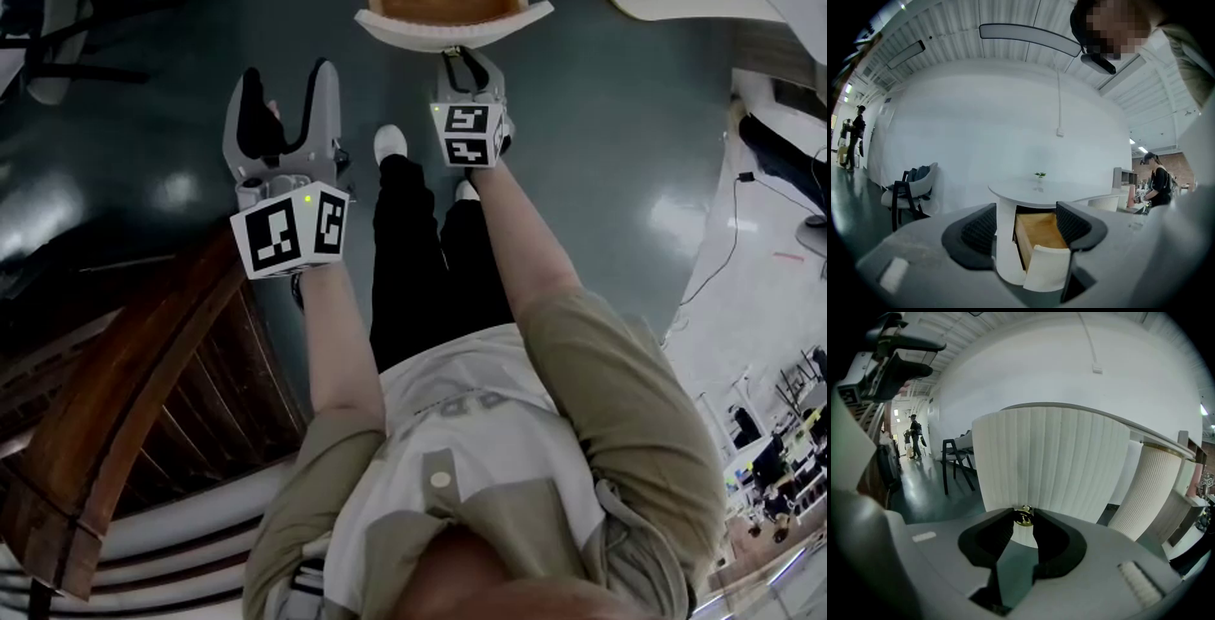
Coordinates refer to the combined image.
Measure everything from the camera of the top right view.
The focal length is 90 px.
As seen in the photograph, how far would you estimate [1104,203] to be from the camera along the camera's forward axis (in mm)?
576

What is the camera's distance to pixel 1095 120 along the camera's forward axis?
3.797ft

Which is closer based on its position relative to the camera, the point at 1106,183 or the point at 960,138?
the point at 960,138

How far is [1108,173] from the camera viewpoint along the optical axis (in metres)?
1.072

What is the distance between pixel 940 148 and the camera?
32.29 inches

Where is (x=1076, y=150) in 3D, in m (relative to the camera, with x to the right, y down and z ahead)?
(0.658, -0.047, 1.027)

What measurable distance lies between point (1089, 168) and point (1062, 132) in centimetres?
59.8

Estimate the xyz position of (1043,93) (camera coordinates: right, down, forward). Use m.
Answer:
(0.267, -0.811, 1.079)

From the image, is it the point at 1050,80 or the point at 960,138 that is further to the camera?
the point at 1050,80

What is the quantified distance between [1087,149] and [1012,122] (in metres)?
1.008

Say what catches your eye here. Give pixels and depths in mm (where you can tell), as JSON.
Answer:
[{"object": "round white table", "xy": [1037, 190]}, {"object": "drawer", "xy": [1040, 239], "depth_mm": 336}, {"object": "chair", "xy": [911, 194]}]

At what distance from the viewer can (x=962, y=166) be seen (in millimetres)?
835

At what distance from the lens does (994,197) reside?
2.745ft

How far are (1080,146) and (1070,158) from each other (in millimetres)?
222

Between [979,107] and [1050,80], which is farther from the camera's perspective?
[1050,80]

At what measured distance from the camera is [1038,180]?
2.842ft

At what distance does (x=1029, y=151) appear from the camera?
0.945 metres

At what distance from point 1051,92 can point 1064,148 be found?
2.630ft
